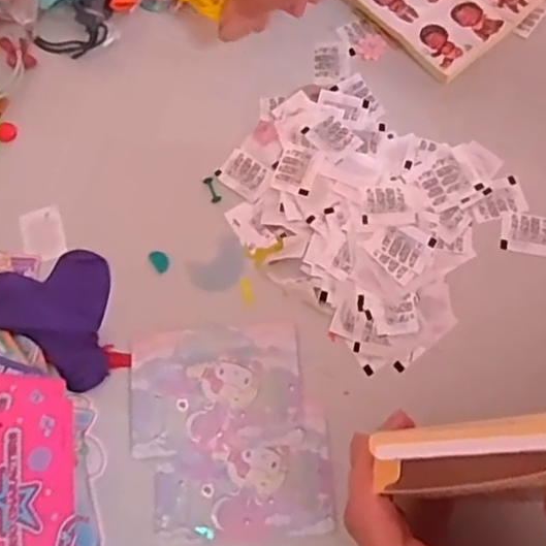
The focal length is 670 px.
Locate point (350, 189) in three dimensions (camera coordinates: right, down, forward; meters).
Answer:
(0.045, -0.049, 0.375)

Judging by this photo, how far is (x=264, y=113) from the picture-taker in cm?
40.1

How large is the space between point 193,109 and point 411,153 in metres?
0.14

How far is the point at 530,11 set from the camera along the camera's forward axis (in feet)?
1.32

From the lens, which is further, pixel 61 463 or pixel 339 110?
pixel 339 110

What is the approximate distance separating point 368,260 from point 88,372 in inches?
6.32

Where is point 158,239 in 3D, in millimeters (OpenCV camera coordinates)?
(-65, -20, 386)

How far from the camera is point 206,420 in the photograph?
0.36 metres

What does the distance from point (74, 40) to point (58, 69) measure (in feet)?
0.07

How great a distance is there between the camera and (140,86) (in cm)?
41.5

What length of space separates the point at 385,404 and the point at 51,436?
16.9cm

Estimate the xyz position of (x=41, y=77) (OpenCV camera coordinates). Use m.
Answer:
(-0.144, -0.124, 0.417)

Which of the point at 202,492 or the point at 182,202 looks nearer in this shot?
the point at 202,492

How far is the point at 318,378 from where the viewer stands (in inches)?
14.21

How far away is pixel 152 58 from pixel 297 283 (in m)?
0.18

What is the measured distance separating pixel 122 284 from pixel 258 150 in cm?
11.0

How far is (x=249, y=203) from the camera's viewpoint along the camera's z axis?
386mm

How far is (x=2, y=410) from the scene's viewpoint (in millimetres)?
354

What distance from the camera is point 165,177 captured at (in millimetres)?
395

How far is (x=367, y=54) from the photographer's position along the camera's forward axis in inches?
15.96

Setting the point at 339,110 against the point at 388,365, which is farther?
the point at 339,110
